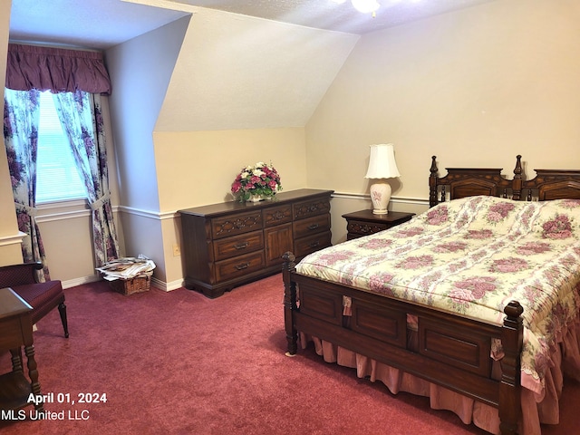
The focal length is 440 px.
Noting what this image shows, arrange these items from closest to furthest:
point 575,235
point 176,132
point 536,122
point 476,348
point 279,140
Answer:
point 476,348 → point 575,235 → point 536,122 → point 176,132 → point 279,140

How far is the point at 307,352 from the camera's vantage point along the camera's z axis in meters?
2.95

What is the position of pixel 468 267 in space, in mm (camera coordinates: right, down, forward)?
(1019, 286, 2502)

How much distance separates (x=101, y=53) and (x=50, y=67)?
564mm

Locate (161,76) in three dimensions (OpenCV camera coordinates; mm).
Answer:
(-1102, -1211, 3777)

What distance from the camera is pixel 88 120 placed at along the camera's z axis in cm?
440

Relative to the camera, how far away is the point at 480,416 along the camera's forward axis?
2.09 metres

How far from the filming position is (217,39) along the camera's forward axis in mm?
3605

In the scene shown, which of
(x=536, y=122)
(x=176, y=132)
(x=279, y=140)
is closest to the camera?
(x=536, y=122)

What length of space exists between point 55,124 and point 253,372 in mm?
3186

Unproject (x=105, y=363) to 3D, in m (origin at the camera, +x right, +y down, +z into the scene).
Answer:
(-1.23, 0.98, 2.93)

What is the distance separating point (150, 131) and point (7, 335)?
2.32 m

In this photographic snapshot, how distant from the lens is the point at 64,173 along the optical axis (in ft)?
14.5

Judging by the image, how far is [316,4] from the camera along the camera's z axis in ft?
10.9

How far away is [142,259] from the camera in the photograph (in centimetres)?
445

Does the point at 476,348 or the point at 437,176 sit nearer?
the point at 476,348

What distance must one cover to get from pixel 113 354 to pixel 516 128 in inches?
142

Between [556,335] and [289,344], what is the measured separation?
1.54 metres

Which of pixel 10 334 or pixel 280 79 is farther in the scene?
pixel 280 79

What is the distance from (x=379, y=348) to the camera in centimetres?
242

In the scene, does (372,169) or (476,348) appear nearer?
(476,348)

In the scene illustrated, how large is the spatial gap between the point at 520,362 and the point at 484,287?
1.27ft

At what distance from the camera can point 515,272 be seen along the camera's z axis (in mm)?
2361
